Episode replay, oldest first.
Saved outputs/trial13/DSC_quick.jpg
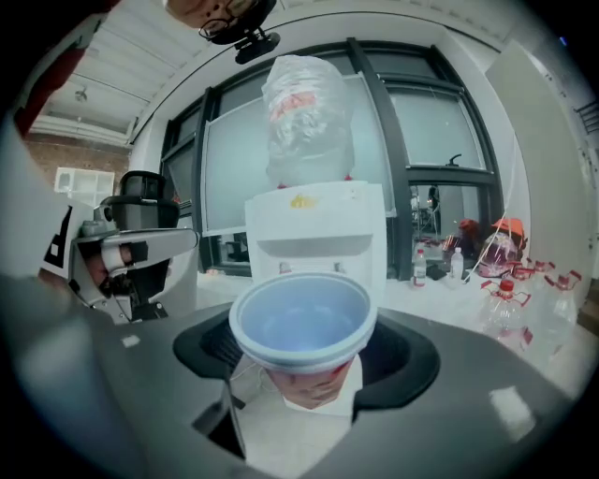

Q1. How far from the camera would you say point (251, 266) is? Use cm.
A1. The range from the camera to point (251, 266) is 32.2 centimeters.

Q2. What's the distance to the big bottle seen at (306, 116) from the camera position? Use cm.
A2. From the viewpoint of this photo, the big bottle seen at (306, 116) is 29.4 centimeters away.

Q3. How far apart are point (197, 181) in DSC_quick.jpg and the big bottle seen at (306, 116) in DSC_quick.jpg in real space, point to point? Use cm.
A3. As the crow flies, point (197, 181) in DSC_quick.jpg to the big bottle seen at (306, 116) in DSC_quick.jpg is 137.8 centimeters.

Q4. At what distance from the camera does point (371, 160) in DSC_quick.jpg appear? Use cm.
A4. Point (371, 160) in DSC_quick.jpg appears at a camera distance of 83.9 centimeters.

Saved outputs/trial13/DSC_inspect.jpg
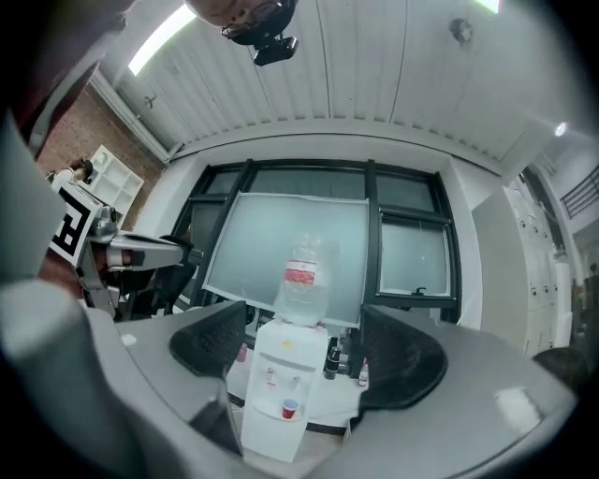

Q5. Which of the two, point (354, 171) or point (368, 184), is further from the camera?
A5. When point (354, 171) and point (368, 184) are compared by camera distance, the farther is point (354, 171).

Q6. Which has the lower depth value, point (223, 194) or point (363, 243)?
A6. Of point (223, 194) and point (363, 243), the one in front from the camera's view is point (363, 243).

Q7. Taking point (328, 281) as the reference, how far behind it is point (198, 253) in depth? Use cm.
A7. Taking point (328, 281) as the reference, point (198, 253) is farther away by 83.6 centimeters.

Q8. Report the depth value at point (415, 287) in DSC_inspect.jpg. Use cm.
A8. The camera sees point (415, 287) in DSC_inspect.jpg at a depth of 104.5 centimeters.

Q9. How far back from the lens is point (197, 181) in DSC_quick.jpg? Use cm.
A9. The range from the camera to point (197, 181) in DSC_quick.jpg is 115.8 centimeters.

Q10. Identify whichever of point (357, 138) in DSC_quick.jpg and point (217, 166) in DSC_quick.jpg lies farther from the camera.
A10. Checking point (357, 138) in DSC_quick.jpg against point (217, 166) in DSC_quick.jpg, the farther from the camera turns out to be point (217, 166) in DSC_quick.jpg.

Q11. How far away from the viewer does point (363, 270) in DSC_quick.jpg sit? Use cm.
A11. The camera sees point (363, 270) in DSC_quick.jpg at a depth of 28.4 centimeters.

